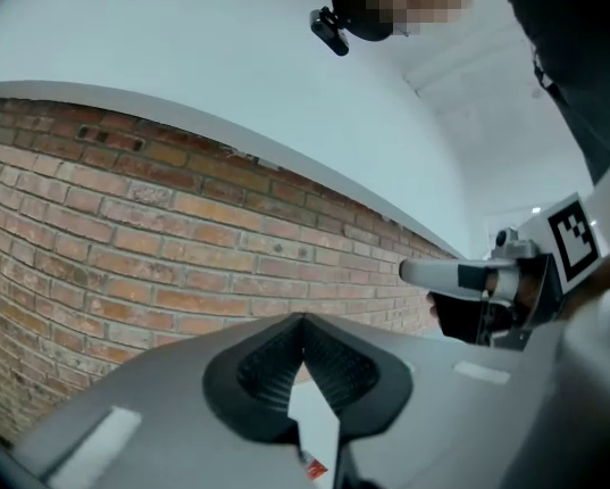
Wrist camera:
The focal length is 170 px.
1. From the camera, how far is the spot at pixel (209,218)?
38.6 centimeters
2. From the camera, how far is the spot at pixel (348,160)?
44.5 centimeters
3. From the camera, how far is the spot at pixel (365,272)?
67.5 centimeters
4. From the camera, how far is the spot at pixel (334,88)?
43.5 centimeters
5. From the camera, how far is the spot at pixel (207,209)?
38.3 centimeters
6. From the camera, how far is the spot at pixel (305,123)?
37.0 centimeters
7. Could you estimate how far the spot at pixel (252,209) is from the camera?
44.4 centimeters
